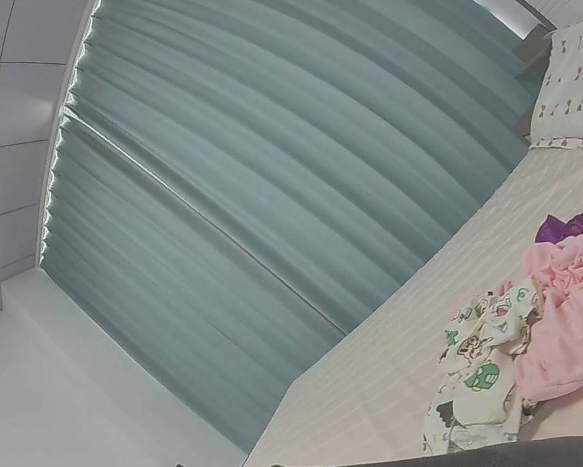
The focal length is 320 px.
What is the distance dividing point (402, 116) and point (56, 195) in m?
2.62

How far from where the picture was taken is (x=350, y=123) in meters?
1.60

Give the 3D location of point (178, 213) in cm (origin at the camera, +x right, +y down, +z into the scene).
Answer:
(-71.3, -14.7, 203.3)

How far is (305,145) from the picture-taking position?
1.70 metres

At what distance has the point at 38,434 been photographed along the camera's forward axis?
1772 millimetres

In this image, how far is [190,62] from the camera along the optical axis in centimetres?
176.9

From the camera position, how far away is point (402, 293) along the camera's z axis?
126.6 cm

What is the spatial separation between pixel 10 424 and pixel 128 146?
2382mm

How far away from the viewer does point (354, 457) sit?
1.841ft

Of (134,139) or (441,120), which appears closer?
(441,120)

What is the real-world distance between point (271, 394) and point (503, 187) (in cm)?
192.9

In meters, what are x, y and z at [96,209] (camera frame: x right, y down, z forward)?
(-1.474, -0.255, 2.274)

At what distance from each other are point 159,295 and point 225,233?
0.80 metres

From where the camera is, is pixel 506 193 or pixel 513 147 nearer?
pixel 506 193

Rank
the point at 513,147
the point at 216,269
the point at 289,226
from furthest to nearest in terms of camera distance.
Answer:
the point at 216,269 → the point at 289,226 → the point at 513,147

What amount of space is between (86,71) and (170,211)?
121.3 centimetres

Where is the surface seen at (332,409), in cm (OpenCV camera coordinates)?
(13.6, 51.7, 88.4)

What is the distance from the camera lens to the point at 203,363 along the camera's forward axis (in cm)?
231.1

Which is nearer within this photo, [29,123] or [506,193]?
[506,193]

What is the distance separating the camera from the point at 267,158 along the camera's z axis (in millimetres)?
1773

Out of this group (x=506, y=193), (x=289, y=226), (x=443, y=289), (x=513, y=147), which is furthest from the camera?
(x=289, y=226)

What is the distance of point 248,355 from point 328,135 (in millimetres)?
1494

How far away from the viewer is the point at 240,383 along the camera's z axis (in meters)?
2.24
